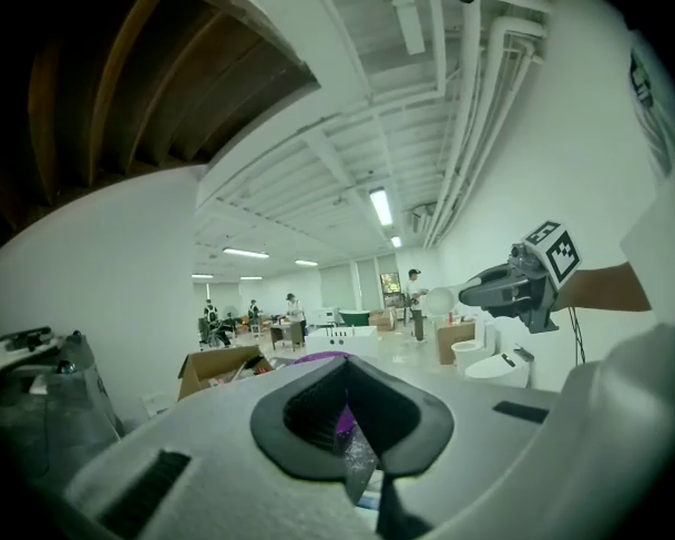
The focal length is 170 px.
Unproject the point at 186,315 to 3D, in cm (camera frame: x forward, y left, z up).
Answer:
(108.8, 124.2, -36.8)

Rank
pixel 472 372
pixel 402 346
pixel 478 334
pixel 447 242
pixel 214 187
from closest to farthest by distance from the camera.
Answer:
1. pixel 472 372
2. pixel 214 187
3. pixel 478 334
4. pixel 402 346
5. pixel 447 242

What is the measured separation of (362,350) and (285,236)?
289.9cm

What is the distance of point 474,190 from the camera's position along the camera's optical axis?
1.856 meters

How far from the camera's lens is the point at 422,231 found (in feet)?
12.795

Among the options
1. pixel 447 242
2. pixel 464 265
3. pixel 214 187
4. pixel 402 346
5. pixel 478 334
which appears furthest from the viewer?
pixel 447 242

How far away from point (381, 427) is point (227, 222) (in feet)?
10.919

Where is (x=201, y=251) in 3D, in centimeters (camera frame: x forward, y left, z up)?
(340.2, 327.7, 46.5)

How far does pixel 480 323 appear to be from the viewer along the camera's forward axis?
1862 mm

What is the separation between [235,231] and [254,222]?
747 mm

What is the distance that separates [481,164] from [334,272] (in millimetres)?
4457

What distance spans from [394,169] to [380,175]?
19.2 centimetres

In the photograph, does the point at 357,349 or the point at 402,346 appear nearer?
the point at 357,349

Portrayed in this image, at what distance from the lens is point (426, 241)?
4267mm

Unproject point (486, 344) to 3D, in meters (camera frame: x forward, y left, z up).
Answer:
(1.676, -1.979, -0.987)

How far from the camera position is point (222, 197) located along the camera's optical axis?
195.4 cm

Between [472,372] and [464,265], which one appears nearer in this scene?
[472,372]

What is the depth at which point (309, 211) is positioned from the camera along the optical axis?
281.6cm

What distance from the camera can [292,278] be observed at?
5.219 meters

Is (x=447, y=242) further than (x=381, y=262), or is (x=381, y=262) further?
(x=381, y=262)

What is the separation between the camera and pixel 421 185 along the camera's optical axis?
7.524 ft

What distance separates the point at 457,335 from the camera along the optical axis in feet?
7.173

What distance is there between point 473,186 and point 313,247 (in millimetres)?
3913
